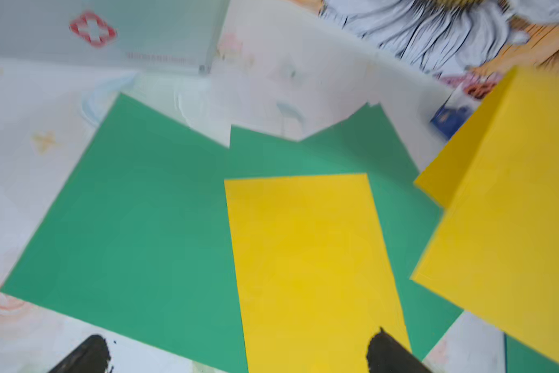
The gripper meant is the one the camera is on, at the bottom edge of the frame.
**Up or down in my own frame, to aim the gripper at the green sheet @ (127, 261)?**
down

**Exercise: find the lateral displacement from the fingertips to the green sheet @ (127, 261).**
109 millimeters left

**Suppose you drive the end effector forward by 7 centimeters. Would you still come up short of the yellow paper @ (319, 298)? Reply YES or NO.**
YES

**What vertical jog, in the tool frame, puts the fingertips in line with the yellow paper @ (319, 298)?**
150 millimeters down

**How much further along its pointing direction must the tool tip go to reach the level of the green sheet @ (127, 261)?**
around 145 millimeters

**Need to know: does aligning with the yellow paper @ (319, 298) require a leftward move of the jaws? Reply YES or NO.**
NO

